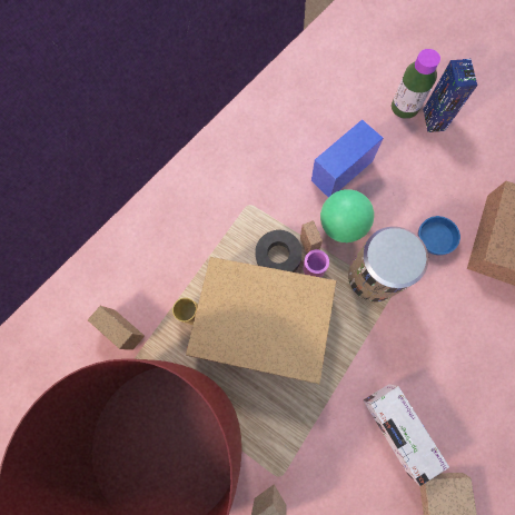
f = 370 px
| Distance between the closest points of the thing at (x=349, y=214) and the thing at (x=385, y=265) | 14 millimetres |
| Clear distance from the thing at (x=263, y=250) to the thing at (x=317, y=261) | 5 millimetres |
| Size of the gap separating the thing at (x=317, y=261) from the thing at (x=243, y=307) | 8 millimetres |
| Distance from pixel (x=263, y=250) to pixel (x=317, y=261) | 81 millimetres |
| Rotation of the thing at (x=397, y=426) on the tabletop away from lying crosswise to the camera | 61° |
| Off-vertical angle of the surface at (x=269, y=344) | 90° |
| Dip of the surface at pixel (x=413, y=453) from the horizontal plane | 0° |
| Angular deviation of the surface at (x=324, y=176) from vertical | 1° |
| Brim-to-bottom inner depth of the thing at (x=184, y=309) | 35 millimetres |
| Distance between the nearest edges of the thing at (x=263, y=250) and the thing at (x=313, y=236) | 6 millimetres |
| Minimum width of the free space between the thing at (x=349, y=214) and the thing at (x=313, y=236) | 14 millimetres |
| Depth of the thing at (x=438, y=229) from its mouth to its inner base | 12 millimetres |
